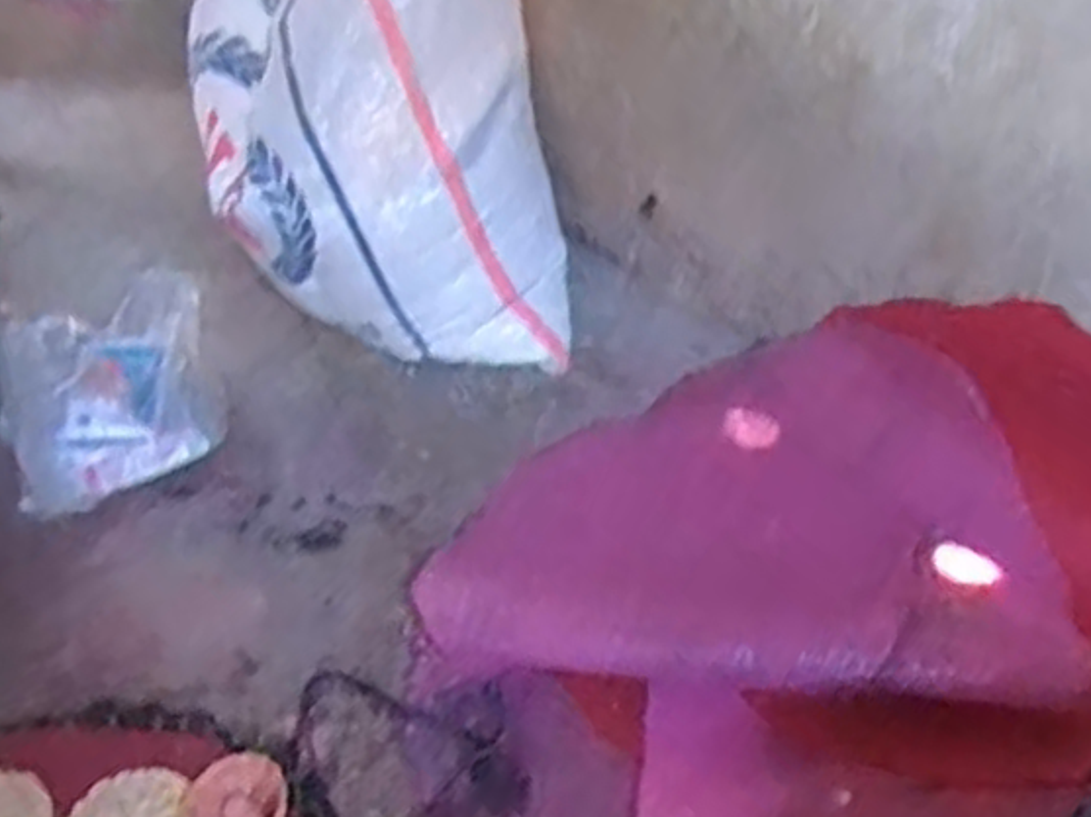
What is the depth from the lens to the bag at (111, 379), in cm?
102.6
